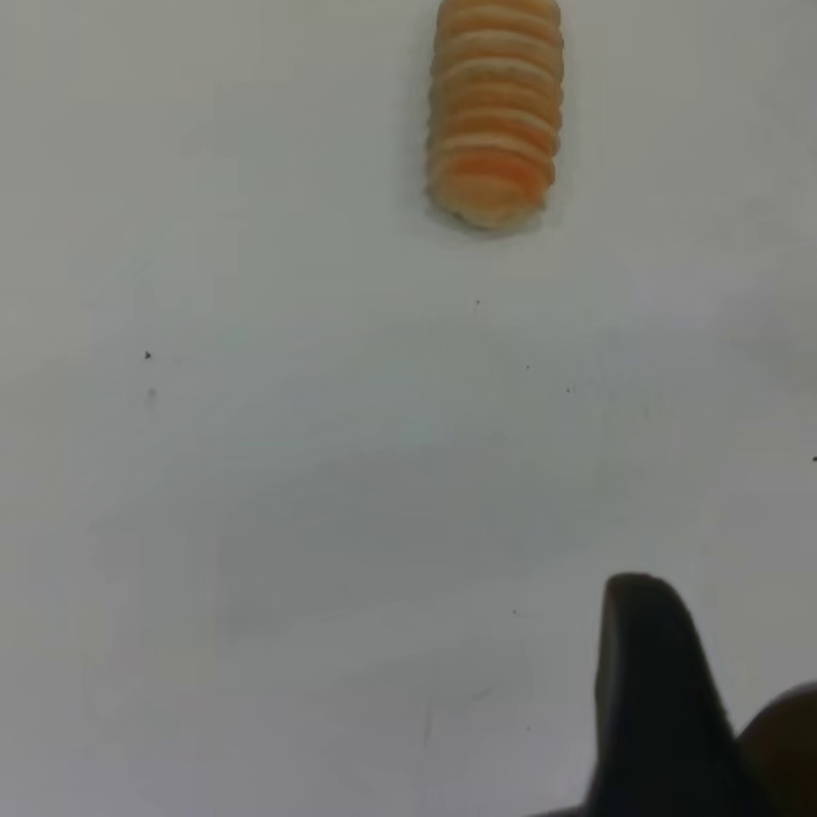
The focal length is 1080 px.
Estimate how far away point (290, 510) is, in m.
0.46
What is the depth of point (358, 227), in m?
0.53
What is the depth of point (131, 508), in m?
0.46
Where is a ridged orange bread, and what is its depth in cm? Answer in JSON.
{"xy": [499, 43], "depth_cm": 51.5}
